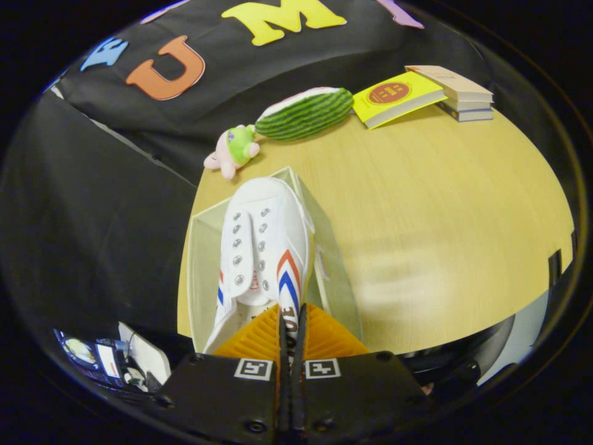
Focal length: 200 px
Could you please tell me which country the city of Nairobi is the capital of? Kenya
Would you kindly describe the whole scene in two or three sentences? A wide-angle view looks past a black and orange gripper at a white lace-less shoe in a pale green box on a light wooden table. Along the far edge of the table are a pink and green plush toy, an item that looks like a watermelon slice, a yellow book and a small stack of books. Behind them, colourful letters are attached to a black cloth backdrop.
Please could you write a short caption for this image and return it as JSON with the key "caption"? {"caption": "A gripper with a white striped sneaker at a light wooden table"}
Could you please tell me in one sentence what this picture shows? A gripper is holding a white sneaker with red and blue stripes over a pale green box on a wooden table, with a few other objects further back.
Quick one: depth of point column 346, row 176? About 442 mm.
